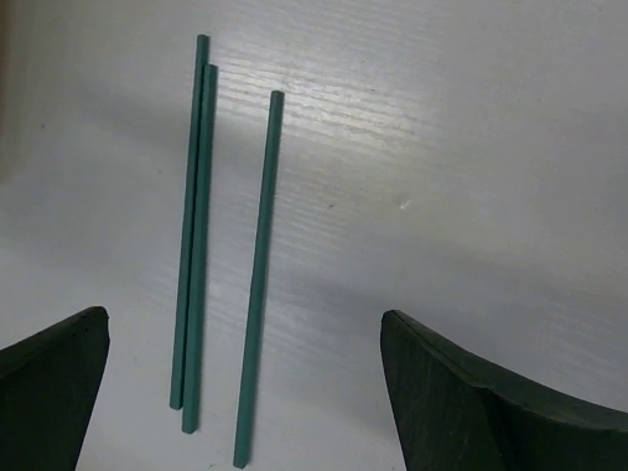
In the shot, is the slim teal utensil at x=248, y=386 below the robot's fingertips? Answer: yes
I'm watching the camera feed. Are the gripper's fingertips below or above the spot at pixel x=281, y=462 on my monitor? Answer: above
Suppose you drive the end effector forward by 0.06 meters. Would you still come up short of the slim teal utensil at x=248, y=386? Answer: no
